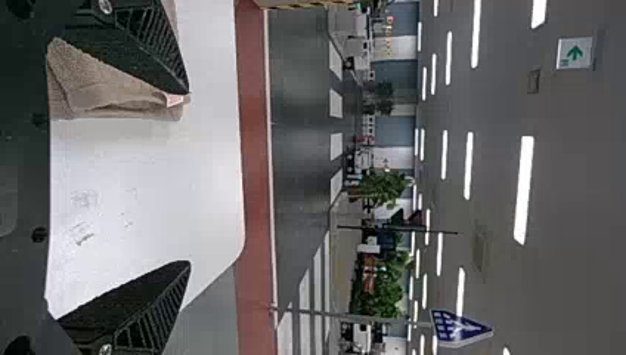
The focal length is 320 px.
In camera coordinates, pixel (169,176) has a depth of 0.4 m.
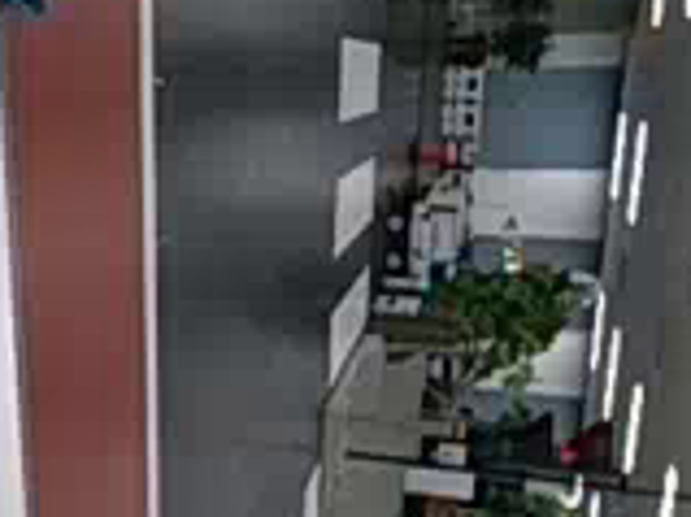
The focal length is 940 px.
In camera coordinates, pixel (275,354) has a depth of 5.1 m.
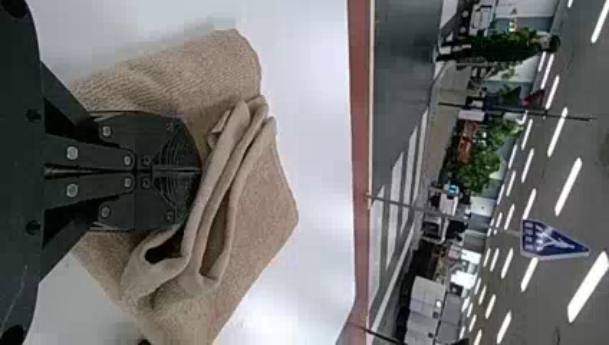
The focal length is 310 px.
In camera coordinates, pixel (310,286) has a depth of 0.5 m.
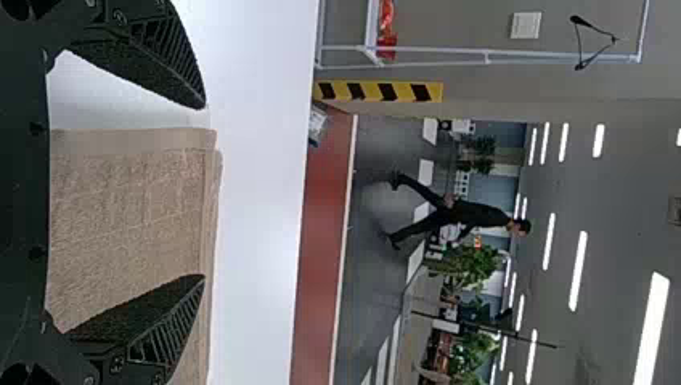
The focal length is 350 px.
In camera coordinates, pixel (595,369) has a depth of 4.4 m.
